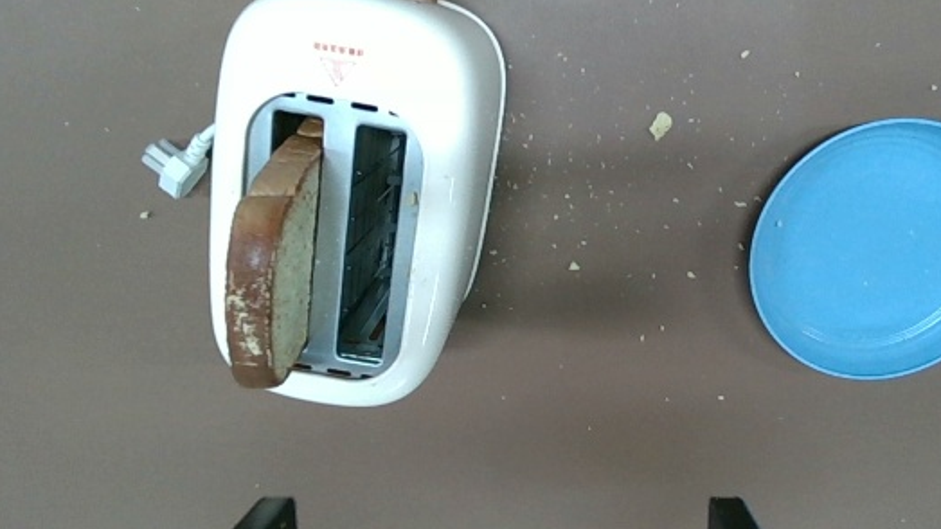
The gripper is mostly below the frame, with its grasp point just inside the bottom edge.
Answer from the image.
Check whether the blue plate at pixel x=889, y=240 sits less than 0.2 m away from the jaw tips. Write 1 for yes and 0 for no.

0

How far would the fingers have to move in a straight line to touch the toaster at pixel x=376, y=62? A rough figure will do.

0.23 m

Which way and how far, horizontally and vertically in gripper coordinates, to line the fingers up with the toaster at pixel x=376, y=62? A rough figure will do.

left by 0.07 m, up by 0.14 m

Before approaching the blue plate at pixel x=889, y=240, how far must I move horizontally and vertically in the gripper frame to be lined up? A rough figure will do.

right by 0.26 m, up by 0.04 m

